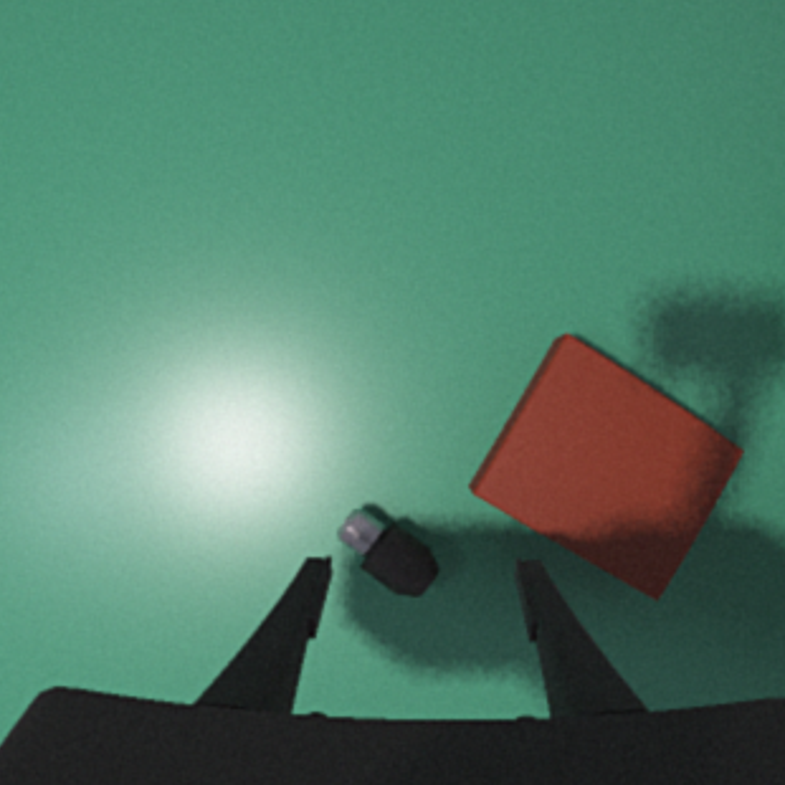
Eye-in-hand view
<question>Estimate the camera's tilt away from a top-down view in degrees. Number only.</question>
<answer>3</answer>
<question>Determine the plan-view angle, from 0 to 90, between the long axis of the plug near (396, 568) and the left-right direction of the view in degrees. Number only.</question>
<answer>38</answer>
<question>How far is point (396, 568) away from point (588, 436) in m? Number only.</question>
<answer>0.077</answer>
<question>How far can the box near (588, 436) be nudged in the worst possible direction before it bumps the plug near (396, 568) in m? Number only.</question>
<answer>0.025</answer>
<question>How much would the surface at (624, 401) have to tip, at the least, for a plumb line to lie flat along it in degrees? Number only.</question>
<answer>90</answer>
